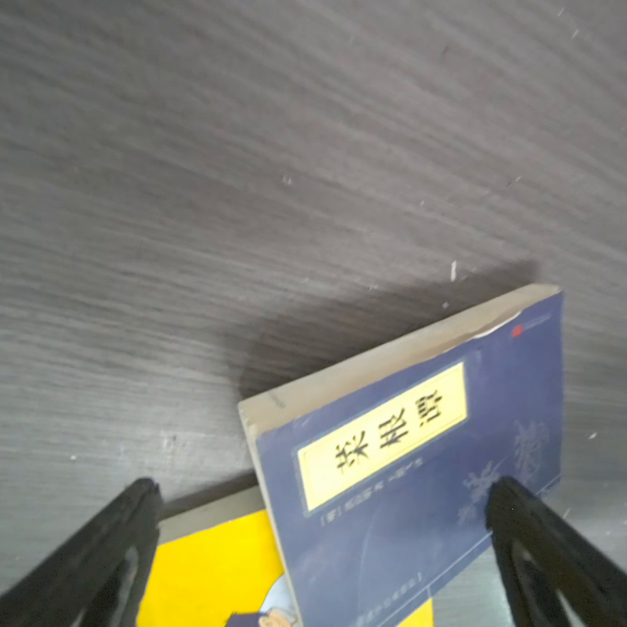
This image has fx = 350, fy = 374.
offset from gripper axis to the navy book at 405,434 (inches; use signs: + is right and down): [1.6, 1.5]
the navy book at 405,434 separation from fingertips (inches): 3.2
